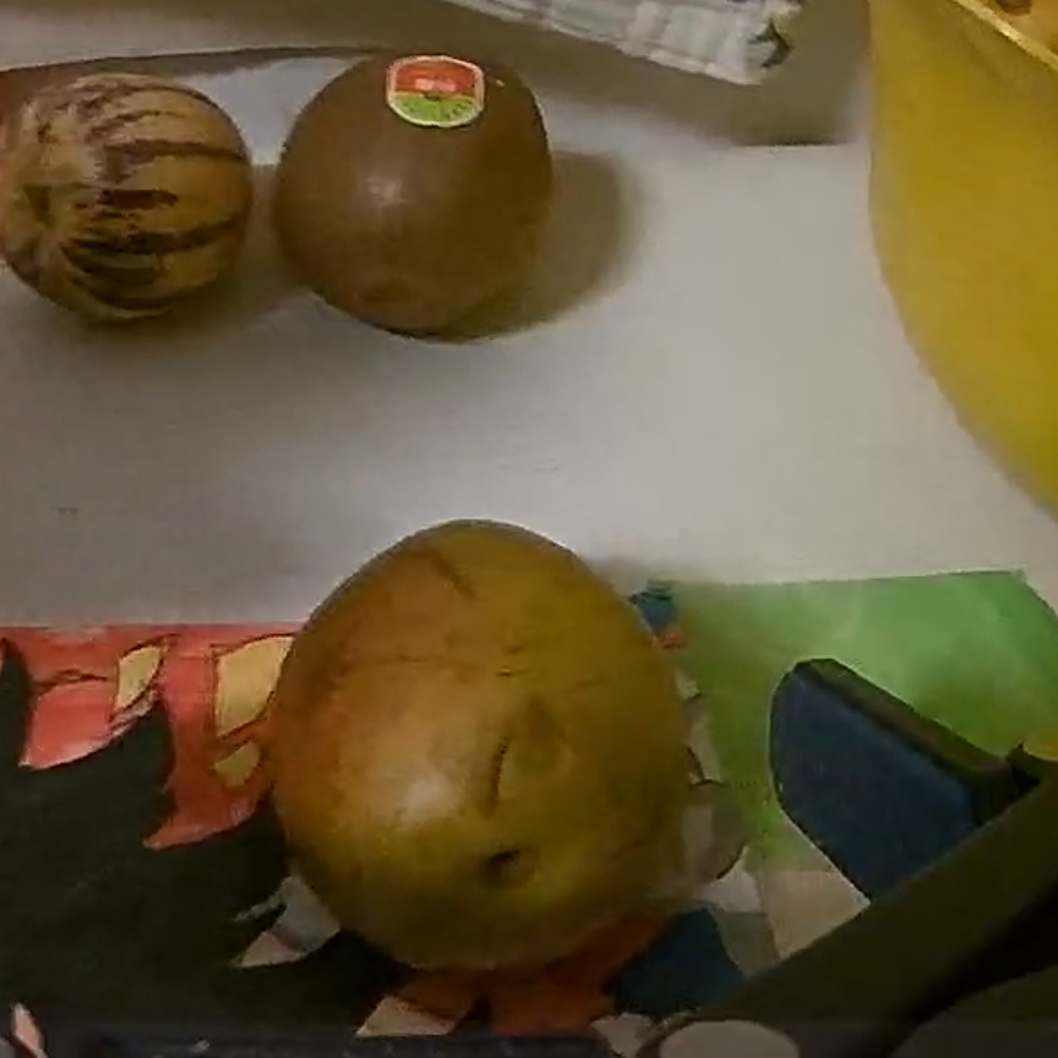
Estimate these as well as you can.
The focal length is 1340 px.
(1) If the striped round fruit at column 120, row 201 is towed to the right on screen, is it being pulled toward the yellow-green apple?
Solution: yes
(2) In the camera image, the yellow-green apple is absent from which side of the striped round fruit at column 120, row 201: right or left?
Solution: left
(3) If the image were displayed upside down on a monitor, which of the striped round fruit at column 120, row 201 or the yellow-green apple would a viewer see further up the screen?
Solution: the yellow-green apple
(4) If the yellow-green apple and the striped round fruit at column 120, row 201 were towed in a line straight toward the camera, would the yellow-green apple be in front?
Solution: yes
(5) If the two were slid sideways, each keeping its distance from the camera, until they overlapped in the picture, which of the striped round fruit at column 120, row 201 or the yellow-green apple would be partly hidden?
Solution: the striped round fruit
